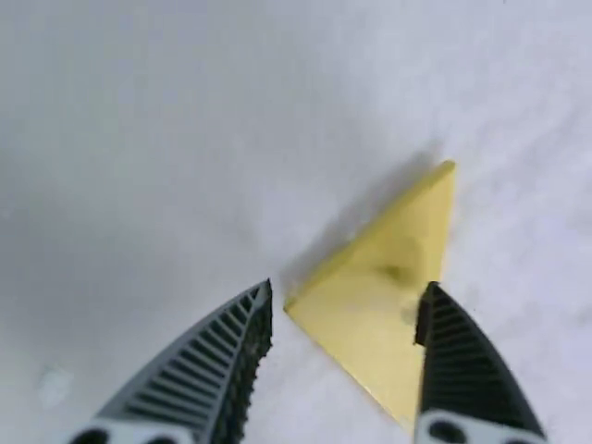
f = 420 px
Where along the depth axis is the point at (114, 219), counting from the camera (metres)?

about 0.136 metres

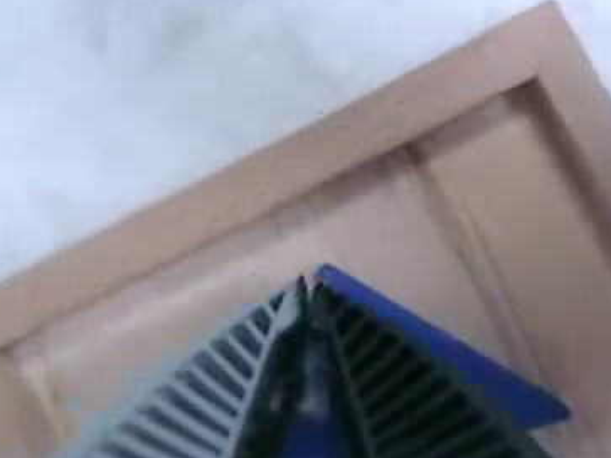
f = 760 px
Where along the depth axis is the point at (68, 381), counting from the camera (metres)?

about 0.144 metres

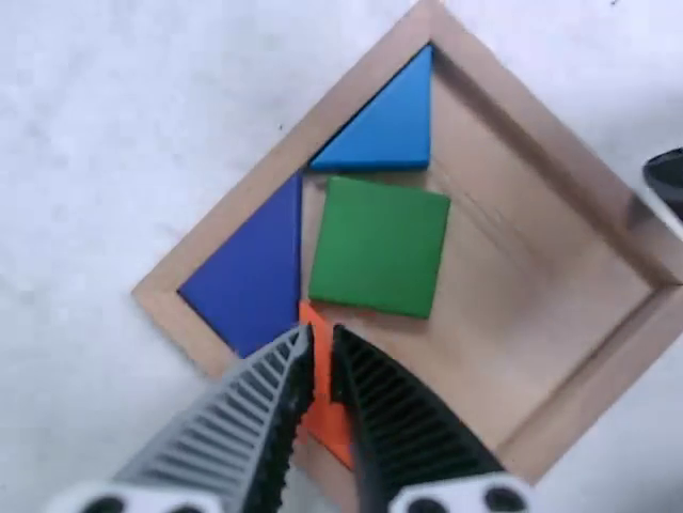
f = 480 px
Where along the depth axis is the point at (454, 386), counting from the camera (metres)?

about 0.148 metres

